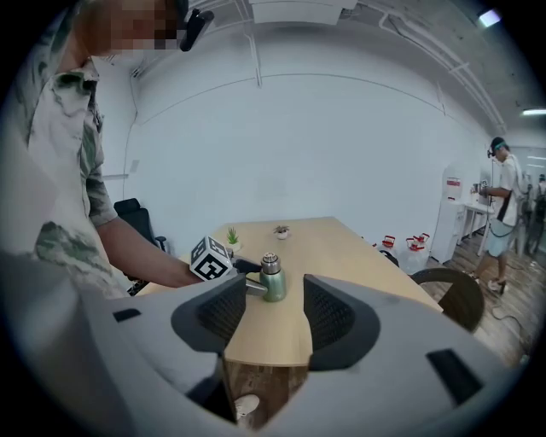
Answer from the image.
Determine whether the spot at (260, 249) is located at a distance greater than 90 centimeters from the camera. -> No.
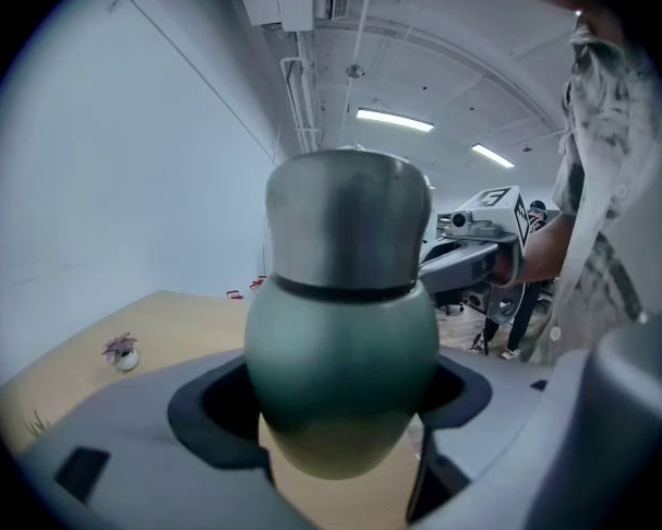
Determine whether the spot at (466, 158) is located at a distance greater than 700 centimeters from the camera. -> No.
